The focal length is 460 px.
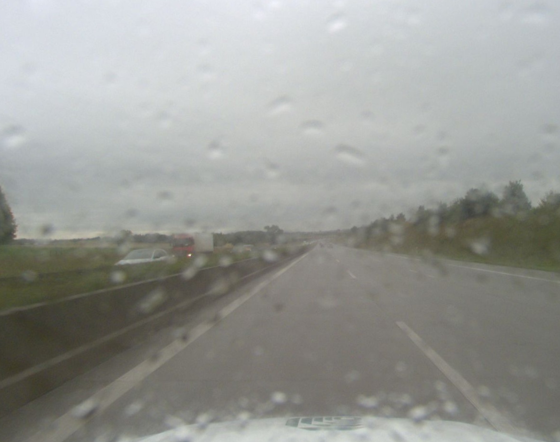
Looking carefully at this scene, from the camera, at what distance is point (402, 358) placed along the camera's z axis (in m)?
5.99

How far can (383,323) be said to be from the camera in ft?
28.1

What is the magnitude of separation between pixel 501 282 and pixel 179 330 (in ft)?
41.5

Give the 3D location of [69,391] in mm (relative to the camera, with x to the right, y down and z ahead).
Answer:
(-2200, 1782, 5042)

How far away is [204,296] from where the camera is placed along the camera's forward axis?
1170cm

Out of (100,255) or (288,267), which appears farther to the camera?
(100,255)

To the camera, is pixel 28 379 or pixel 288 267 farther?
pixel 288 267

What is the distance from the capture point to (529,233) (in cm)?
4077

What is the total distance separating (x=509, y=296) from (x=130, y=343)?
1000cm

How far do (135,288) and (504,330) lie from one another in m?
6.22

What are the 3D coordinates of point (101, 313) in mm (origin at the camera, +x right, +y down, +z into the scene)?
(-2373, 1249, 6437)

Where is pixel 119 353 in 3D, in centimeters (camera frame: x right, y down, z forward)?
(-219, 182, 656)

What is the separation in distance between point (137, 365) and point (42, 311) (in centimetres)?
130

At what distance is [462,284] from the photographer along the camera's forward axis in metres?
16.0

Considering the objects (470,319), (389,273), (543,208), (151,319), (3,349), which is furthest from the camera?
(543,208)

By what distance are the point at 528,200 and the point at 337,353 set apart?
7451cm

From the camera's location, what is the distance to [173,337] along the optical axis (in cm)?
763

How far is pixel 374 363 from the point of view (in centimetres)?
572

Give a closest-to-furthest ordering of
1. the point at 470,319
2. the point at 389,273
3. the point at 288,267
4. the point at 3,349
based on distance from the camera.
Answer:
the point at 3,349, the point at 470,319, the point at 389,273, the point at 288,267

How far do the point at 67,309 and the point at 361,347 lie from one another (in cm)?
393

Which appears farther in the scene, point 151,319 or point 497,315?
point 497,315

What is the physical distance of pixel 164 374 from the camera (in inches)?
229

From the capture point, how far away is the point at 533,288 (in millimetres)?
14087
